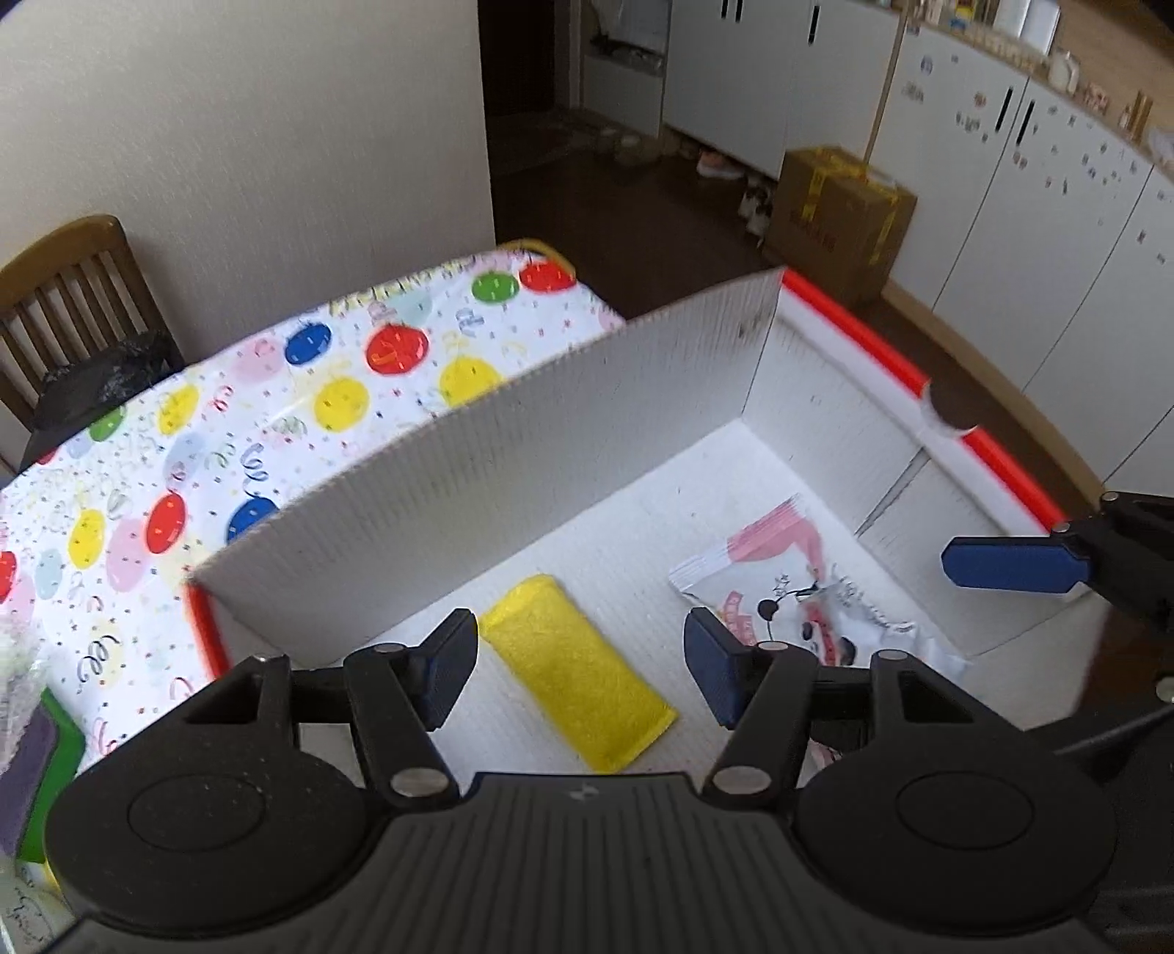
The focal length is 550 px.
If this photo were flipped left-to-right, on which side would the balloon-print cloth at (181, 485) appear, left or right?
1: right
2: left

1

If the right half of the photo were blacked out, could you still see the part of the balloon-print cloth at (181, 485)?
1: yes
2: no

1

